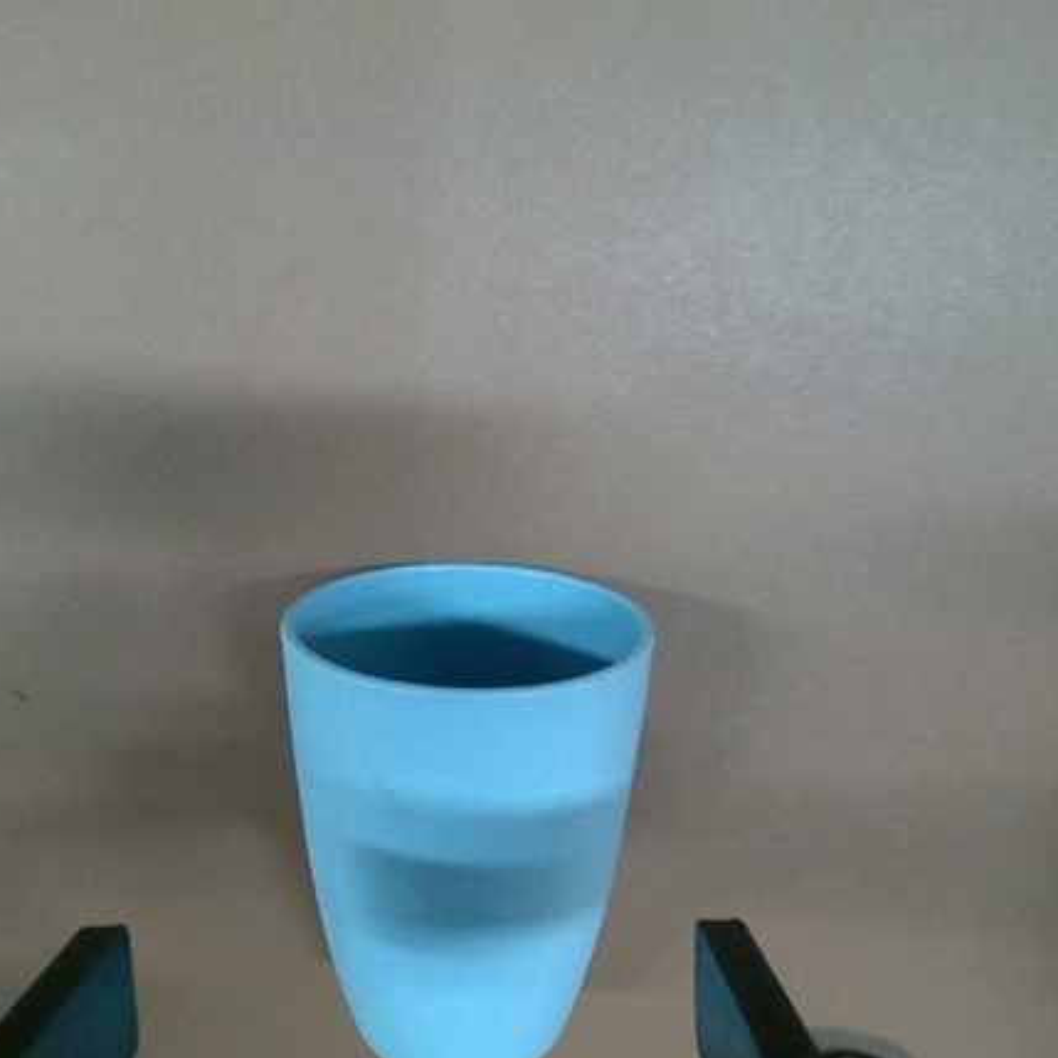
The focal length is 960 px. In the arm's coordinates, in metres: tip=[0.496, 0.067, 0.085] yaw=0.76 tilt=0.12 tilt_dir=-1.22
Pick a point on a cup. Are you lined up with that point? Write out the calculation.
Cup: pixel (464, 696)
Where the gripper would land: (436, 832)
Gap right in the image ≈ 0.006 m
Gap up in the image ≈ 0.031 m
Image right, in the arm's axes = (cos(yaw), sin(yaw)) = (cos(0.76), sin(0.76)) = (0.725, 0.689)
Image up, in the arm's axes = (-sin(yaw), cos(yaw)) = (-0.689, 0.725)
Move = gap right * image right + gap up * image up = 0.006 * (0.725, 0.689) + 0.031 * (-0.689, 0.725) = (-0.017, 0.027) m
New position = tip + move = (0.496, 0.067) + (-0.017, 0.027) = (0.479, 0.094) m
Distance to move = sqrt((-0.017)^2 + 0.027^2) = 0.032 m
Lined up (within 0.02 m)? 0.032 >= 0.02, so no
